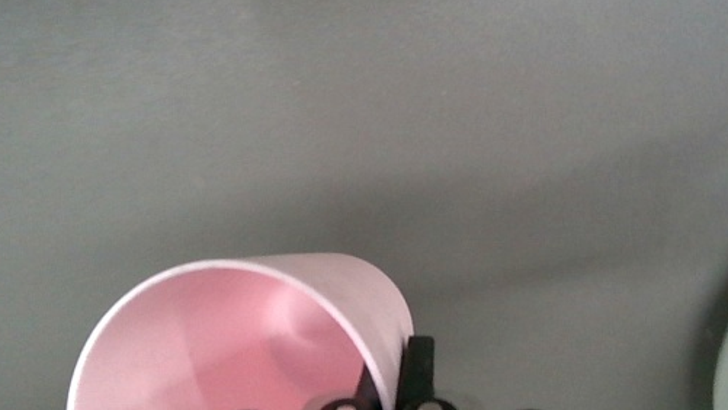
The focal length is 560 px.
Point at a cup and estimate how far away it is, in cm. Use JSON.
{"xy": [272, 336], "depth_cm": 21.4}
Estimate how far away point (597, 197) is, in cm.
31.2
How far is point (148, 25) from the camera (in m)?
0.301
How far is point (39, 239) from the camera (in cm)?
33.3
